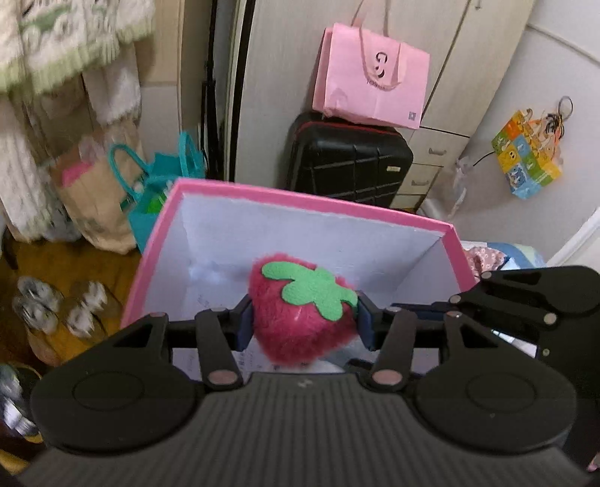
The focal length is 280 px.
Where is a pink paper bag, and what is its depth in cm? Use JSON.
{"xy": [371, 75], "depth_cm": 65.8}
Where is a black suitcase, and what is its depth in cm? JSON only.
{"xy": [348, 160], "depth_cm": 74.1}
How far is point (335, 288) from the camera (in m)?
0.139
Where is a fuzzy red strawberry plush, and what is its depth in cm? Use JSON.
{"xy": [300, 322], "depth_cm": 12.3}
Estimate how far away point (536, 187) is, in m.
0.707
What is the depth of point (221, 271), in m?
0.236
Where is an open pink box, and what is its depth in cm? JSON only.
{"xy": [300, 198], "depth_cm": 17.9}
